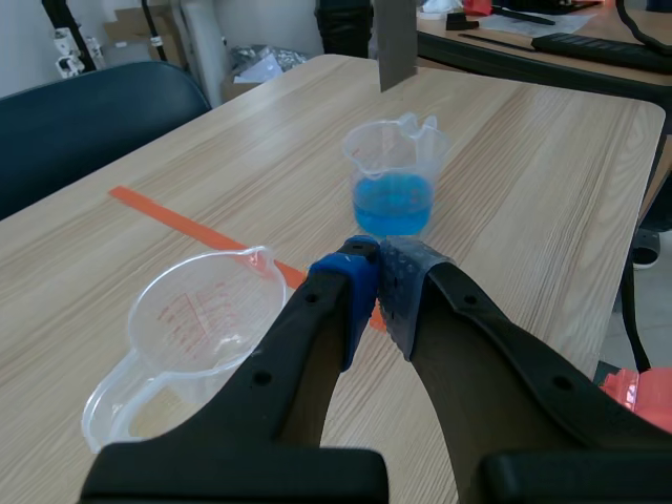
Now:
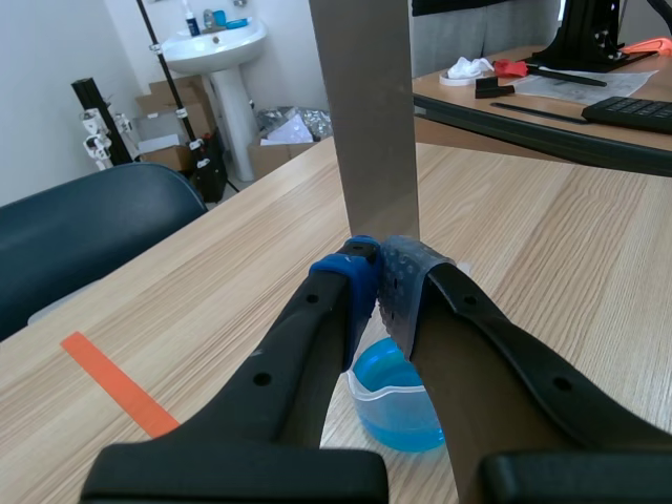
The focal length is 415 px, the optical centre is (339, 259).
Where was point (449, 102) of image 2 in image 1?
[425, 32]
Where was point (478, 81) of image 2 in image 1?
[449, 15]
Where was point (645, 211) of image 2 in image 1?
[568, 113]
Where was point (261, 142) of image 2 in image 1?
[235, 79]
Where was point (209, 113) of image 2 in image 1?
[180, 47]
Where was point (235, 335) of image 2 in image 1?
[255, 185]
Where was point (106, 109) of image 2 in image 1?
[77, 30]
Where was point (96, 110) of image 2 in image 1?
[67, 30]
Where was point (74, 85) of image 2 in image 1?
[43, 1]
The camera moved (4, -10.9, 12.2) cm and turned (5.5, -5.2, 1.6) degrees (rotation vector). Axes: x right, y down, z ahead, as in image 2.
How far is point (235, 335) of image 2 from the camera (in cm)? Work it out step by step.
Same point in image 1: (255, 185)
Lens distortion: small
Corrected for the turn = (255, 185) rotated by (-5.5, 5.2, -1.6) degrees = (293, 228)
Shift in y = 228 - 335 = -107 px
Pixels from centre = 228 - 259 = -31 px
Depth = (focal length * move down - pixels from centre * move ahead) / shift = (415 * (-10.9) - (-31) * 12.2) / (-107) = (-4523.5 - (-378.2)) / (-107) = -4145.3 / (-107) = 38.7 cm
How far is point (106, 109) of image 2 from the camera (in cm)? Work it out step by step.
Same point in image 1: (77, 30)
Lens distortion: small
Corrected for the turn = (77, 30) rotated by (-5.5, 5.2, -1.6) degrees = (132, 95)
Shift in x = 132 - 106 = 26 px
Pixels from centre = 132 - 339 = -207 px
Depth = (focal length * move right - pixels from centre * move ahead) / shift = (415 * 4 - (-207) * 12.2) / 26 = (1660 - (-2525.4)) / 26 = 4185.4 / 26 = 161.0 cm
